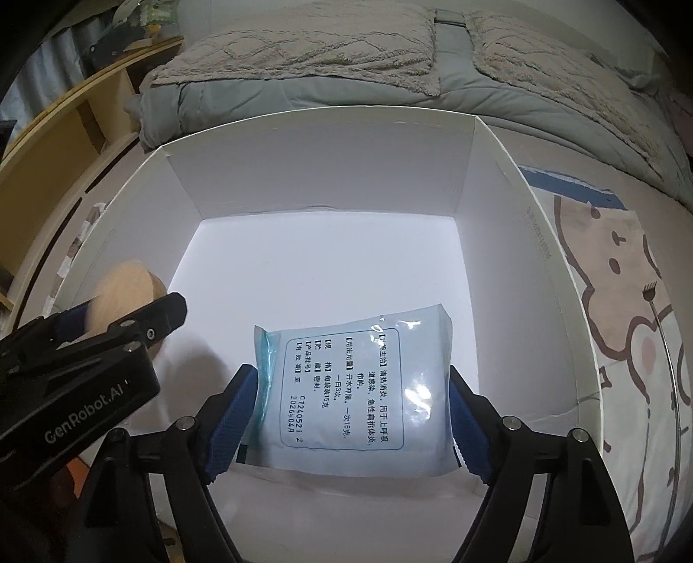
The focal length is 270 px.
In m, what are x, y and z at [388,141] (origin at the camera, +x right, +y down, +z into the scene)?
(0.033, -0.130, 0.194)

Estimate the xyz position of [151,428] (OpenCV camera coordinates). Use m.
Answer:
(-0.172, 0.114, 0.166)

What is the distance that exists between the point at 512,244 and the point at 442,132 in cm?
11.4

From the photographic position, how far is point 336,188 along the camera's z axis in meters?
0.243

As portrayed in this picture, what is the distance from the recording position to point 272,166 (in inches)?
8.80

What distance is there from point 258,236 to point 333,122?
0.449ft

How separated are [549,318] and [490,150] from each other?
0.125 metres

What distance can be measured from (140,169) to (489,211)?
304 mm

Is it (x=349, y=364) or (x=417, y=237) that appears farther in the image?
(x=417, y=237)

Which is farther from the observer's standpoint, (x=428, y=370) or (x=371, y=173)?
(x=371, y=173)

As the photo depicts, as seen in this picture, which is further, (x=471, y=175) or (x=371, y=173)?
(x=371, y=173)

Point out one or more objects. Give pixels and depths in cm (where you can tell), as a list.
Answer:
- box [303,119]: 18.2 cm
- patterned cloth [620,312]

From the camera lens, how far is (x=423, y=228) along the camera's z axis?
0.249 m

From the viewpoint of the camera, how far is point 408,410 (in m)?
0.094

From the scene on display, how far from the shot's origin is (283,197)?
258 millimetres

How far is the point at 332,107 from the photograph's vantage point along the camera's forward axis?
0.171 metres

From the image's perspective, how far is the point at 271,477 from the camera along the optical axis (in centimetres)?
14.8

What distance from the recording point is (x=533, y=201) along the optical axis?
4.07 inches
